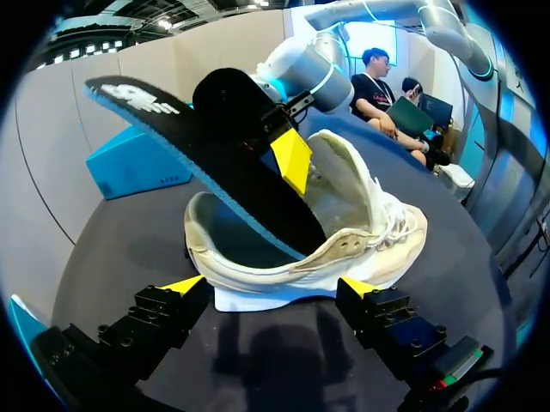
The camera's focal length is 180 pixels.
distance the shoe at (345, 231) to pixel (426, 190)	36.9 centimeters
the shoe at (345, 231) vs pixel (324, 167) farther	Pixel (324, 167)
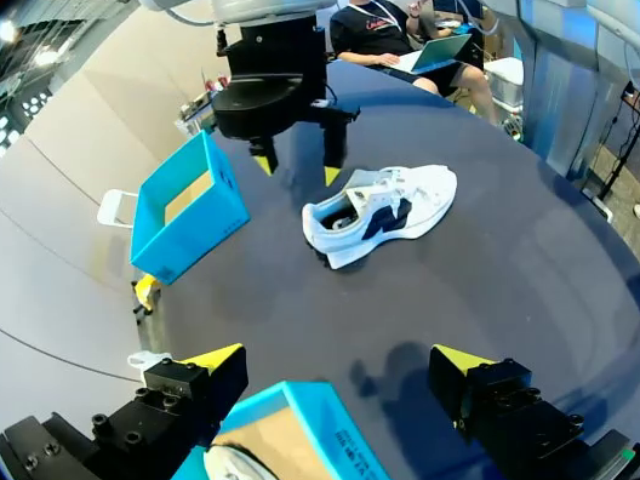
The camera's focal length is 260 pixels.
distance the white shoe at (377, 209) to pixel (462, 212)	17.7 centimeters
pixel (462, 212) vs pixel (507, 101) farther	Pixel (507, 101)
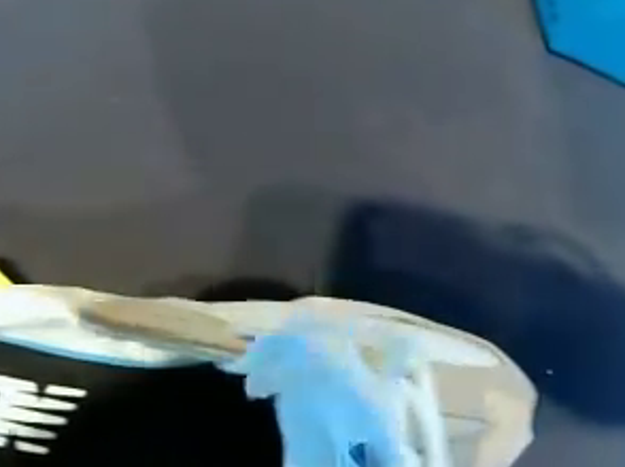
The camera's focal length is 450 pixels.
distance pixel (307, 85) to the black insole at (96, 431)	19.9 centimeters
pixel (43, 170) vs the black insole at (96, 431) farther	Pixel (43, 170)
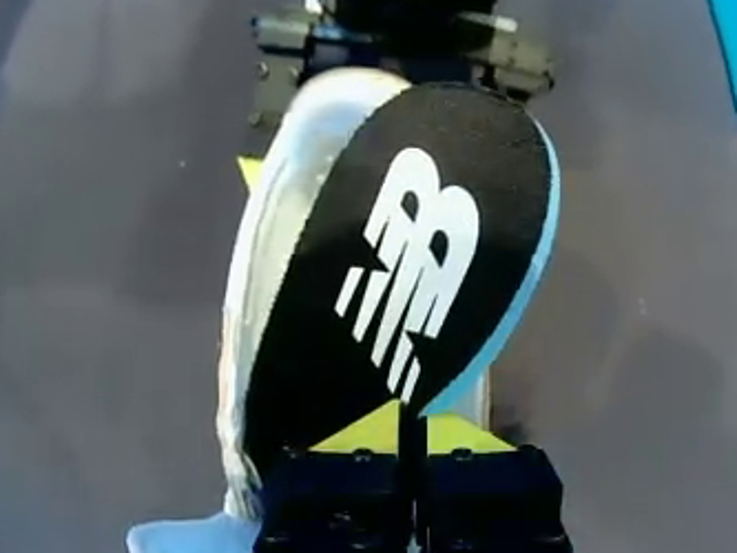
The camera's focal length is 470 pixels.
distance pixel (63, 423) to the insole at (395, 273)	26.8 centimeters
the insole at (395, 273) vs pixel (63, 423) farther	Pixel (63, 423)
